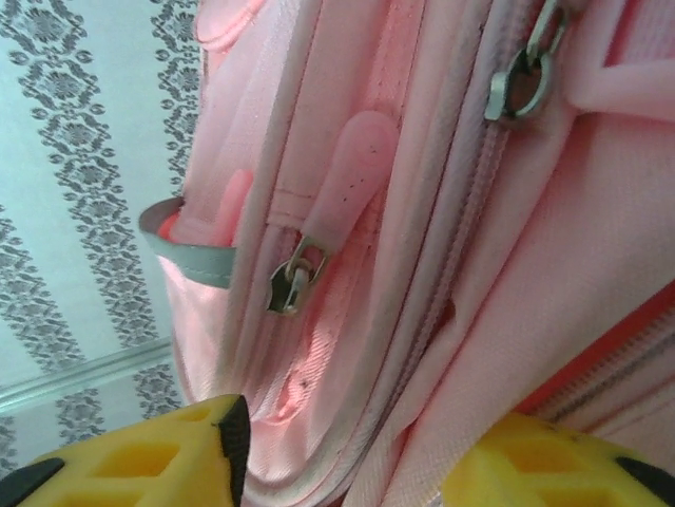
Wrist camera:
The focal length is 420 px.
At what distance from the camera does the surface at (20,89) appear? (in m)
About 0.420 metres

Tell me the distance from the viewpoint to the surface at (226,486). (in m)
About 0.079 metres

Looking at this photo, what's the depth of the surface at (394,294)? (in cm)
About 7.7 centimetres

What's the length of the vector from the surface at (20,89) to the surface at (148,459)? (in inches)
About 19.7 inches

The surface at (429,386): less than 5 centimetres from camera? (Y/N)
N

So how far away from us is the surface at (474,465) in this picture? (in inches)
About 2.7 inches

